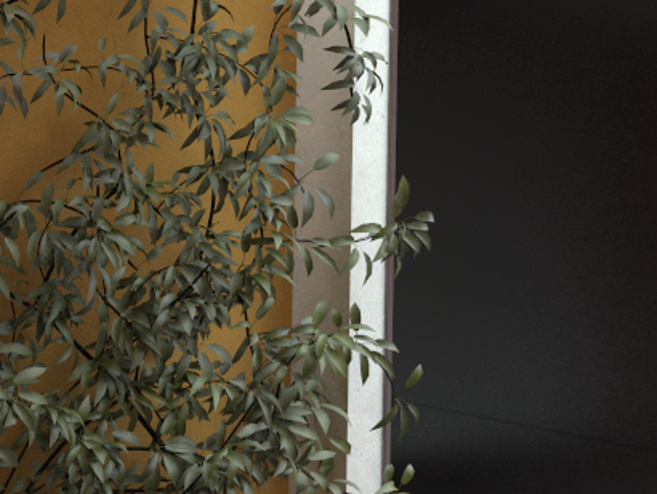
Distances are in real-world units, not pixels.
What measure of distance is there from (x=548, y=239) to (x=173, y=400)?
443cm

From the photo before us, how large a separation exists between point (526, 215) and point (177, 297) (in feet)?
15.0

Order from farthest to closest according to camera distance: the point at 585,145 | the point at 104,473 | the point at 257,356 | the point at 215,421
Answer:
the point at 585,145
the point at 215,421
the point at 257,356
the point at 104,473

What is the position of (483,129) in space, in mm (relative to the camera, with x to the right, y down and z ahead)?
(848, -650, 7862)

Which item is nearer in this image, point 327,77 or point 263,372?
point 263,372

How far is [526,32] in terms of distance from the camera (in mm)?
7597

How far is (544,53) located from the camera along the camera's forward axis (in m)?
7.50

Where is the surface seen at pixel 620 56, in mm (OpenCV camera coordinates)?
(1442, -941, 7087)

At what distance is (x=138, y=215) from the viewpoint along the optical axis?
11.7 feet

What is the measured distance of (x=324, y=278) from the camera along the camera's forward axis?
3.74m

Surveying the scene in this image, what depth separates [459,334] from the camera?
26.3 feet

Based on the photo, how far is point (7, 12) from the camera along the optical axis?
316cm

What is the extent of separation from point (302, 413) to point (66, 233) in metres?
0.72

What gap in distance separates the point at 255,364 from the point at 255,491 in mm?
514

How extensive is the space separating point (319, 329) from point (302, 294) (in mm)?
118

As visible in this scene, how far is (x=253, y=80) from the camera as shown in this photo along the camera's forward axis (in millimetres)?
3754

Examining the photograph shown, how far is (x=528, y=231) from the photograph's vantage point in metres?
7.60

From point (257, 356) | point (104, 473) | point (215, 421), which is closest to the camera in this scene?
point (104, 473)

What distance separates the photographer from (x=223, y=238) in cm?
341

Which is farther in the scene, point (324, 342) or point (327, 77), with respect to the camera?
point (327, 77)

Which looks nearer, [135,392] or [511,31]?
[135,392]

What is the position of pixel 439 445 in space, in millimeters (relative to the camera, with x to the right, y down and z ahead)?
(629, 1122, 8172)

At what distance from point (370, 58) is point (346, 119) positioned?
23 centimetres
